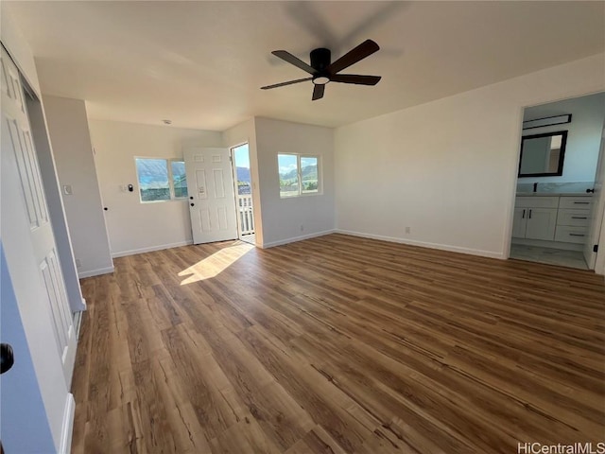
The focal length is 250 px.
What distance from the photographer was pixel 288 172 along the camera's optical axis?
17.5ft

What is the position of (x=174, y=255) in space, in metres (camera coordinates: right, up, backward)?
(-2.37, -0.53, -4.62)

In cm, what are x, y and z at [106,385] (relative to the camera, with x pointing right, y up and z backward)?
(-127, -102, -162)

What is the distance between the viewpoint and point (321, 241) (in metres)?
5.32

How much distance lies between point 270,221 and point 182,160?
7.55ft

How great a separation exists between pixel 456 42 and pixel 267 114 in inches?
117

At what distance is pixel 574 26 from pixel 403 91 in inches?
65.8

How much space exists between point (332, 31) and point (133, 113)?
3.52 metres

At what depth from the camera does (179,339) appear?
2.08 m

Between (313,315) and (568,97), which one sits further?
(568,97)

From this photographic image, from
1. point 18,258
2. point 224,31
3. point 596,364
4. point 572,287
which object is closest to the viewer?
point 18,258

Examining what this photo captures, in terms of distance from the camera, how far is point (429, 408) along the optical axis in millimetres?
1364

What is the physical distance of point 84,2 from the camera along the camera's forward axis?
5.48 feet

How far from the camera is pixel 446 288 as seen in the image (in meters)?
2.83

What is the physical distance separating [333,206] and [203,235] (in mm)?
3060

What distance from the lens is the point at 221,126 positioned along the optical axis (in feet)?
17.0

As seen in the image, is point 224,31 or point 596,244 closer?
point 224,31

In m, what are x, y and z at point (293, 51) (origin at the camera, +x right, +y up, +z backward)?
(-0.09, 1.68, -2.39)

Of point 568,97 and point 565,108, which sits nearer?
point 568,97

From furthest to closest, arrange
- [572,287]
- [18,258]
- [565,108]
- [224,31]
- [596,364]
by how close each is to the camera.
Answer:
[565,108]
[572,287]
[224,31]
[596,364]
[18,258]

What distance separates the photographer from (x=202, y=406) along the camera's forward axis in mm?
1435

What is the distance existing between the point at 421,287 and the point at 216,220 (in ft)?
14.3

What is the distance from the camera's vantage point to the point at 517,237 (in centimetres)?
447
